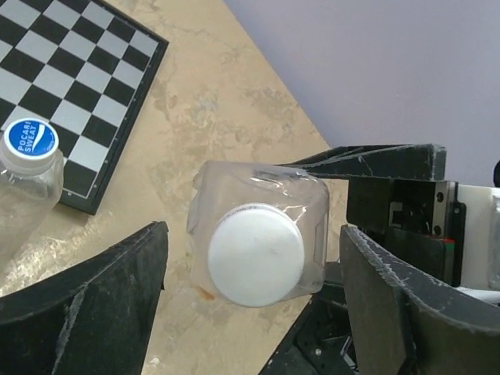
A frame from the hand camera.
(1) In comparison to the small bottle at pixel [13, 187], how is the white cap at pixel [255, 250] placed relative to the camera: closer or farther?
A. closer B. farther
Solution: A
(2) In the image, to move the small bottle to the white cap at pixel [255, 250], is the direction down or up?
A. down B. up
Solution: A
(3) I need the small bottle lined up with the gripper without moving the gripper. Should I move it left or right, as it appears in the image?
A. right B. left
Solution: A
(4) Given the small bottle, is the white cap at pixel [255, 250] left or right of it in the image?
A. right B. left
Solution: A
